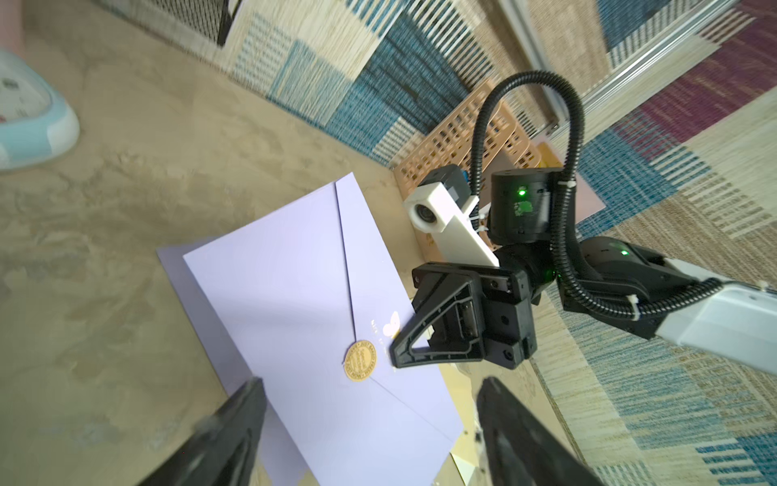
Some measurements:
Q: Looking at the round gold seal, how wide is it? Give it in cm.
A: 2.3 cm
